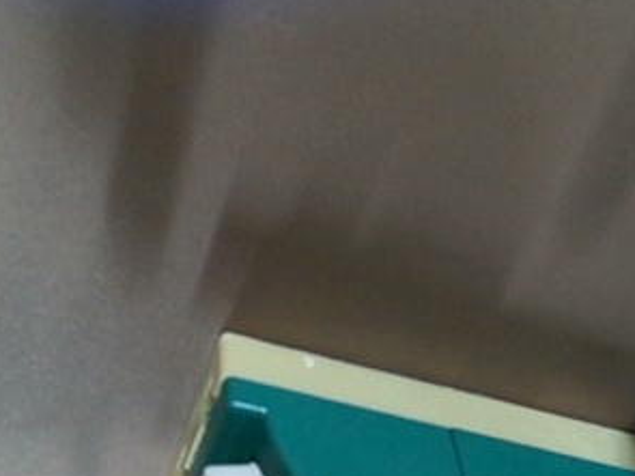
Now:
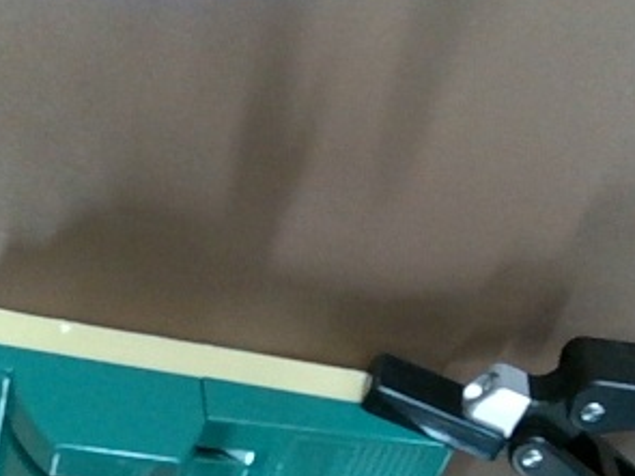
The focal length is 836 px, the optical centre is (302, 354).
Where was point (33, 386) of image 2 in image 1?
[291, 434]
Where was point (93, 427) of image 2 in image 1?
out of view
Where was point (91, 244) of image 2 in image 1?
[351, 276]
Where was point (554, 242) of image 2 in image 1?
out of view
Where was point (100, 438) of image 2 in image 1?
out of view
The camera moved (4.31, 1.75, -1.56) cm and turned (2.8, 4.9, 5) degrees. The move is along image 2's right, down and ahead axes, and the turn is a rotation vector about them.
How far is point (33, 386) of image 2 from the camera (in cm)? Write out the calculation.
Match in image 1: (291, 434)
Lens distortion: small
Without the rotation = (291, 434) rotated by (-2.8, -4.9, -5) degrees = (228, 480)
Shift in x = 228 - 33 = 195 px
Pixels from centre = 228 - 302 = -74 px
Depth = (focal length * move right - pixels from centre * move ahead) / shift = (836 * 4.31 - (-74) * (-1.56)) / 195 = (3603.16 - 115.44) / 195 = 3487.72 / 195 = 17.9 cm
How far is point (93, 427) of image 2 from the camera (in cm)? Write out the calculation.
Match in image 1: out of view, so can't triangulate
Depth by eye: about 17.4 cm
